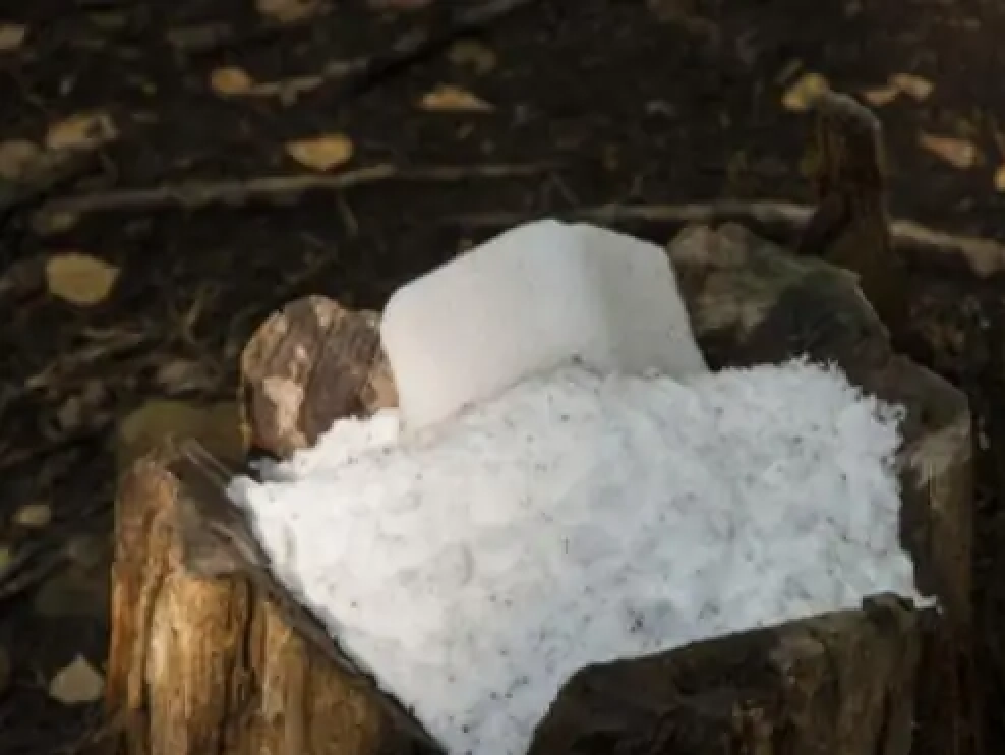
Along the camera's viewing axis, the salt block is 1.55 m out.
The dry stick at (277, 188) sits 2.23 m from the camera.
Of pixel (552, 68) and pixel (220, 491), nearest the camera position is pixel (220, 491).
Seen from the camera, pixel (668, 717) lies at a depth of 1.36 m.
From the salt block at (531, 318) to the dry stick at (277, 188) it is 0.72 m.
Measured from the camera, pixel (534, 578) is 1.43 m away.
